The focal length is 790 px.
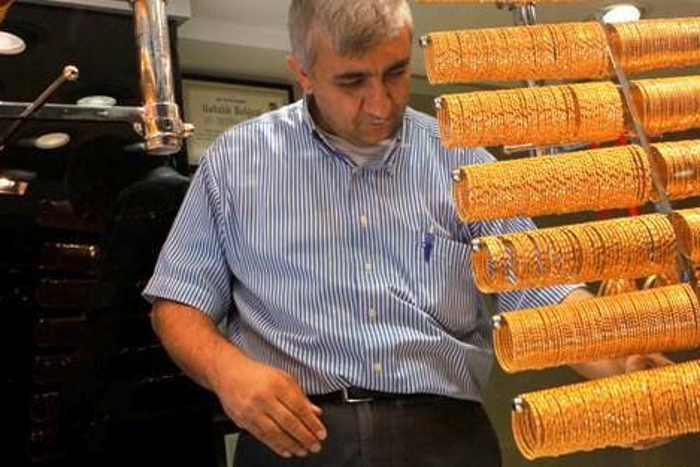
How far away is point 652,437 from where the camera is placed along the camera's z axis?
2.66 feet

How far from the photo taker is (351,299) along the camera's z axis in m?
0.99

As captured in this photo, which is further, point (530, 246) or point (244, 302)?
point (244, 302)

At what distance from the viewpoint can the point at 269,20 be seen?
1313 millimetres

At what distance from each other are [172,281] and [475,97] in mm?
466

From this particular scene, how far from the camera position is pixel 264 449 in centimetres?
103

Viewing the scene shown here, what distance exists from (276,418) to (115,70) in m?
0.71

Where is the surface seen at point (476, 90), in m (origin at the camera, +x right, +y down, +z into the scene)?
(0.15, -0.17, 0.92)

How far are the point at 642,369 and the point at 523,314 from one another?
167 millimetres

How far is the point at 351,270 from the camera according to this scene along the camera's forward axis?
3.27ft

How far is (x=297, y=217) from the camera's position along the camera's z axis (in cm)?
102

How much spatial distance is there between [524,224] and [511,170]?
21cm

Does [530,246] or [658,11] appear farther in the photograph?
[658,11]

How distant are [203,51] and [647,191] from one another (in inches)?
30.5

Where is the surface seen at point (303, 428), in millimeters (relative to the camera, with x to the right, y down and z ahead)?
(-48, 201, 837)

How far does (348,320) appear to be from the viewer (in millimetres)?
982

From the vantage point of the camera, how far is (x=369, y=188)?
1.03 metres

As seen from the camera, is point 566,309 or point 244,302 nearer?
point 566,309

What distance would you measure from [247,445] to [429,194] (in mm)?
414

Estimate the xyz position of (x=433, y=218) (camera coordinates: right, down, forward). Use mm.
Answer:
(109, -21, 1033)

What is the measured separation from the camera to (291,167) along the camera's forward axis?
1057 millimetres
